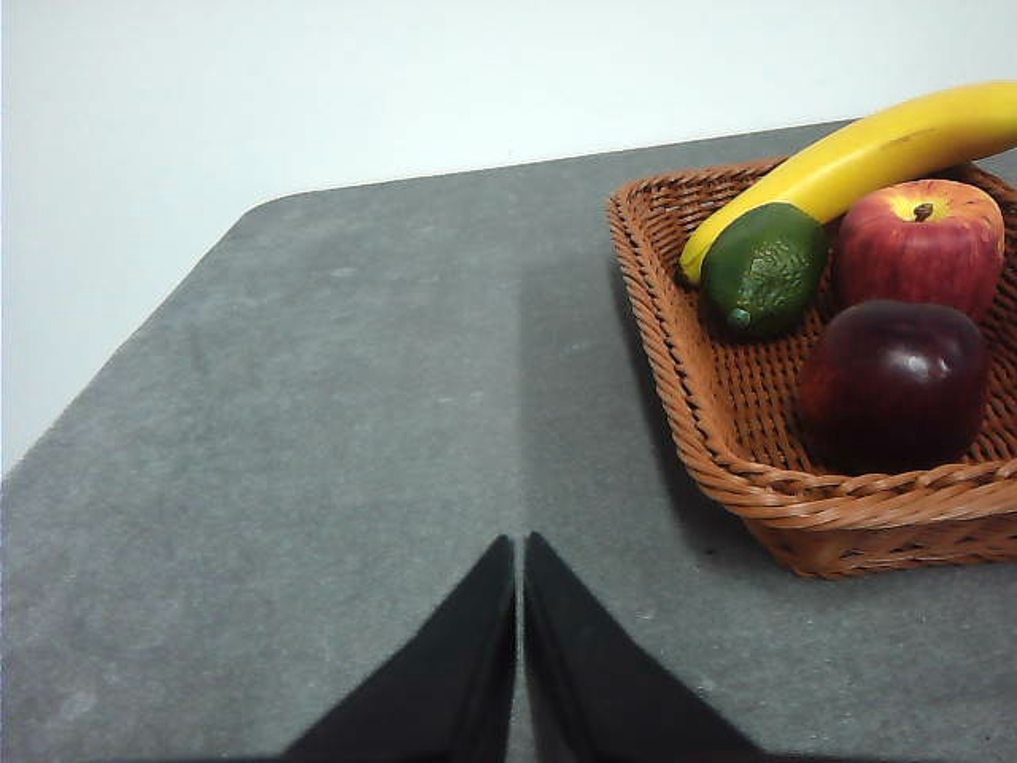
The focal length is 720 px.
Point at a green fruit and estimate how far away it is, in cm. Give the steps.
Position in the image: (765, 266)
Edge pixels: (724, 331), (800, 210)
Size in pixels = sqrt((800 - 724)**2 + (331 - 210)**2) = 143 px
Actual size ~ 7.1 cm
Distance from the camera = focal length * actual size / size in pixels = 720 * 7.1 / 143 = 35.7 cm
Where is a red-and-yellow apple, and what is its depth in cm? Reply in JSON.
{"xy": [919, 239], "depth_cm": 30.1}
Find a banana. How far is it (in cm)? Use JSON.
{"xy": [965, 123], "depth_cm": 35.6}
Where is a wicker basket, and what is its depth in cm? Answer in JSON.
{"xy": [828, 523], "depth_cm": 20.2}
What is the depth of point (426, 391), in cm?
38.7
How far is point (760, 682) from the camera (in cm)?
22.4
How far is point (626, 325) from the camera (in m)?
0.419
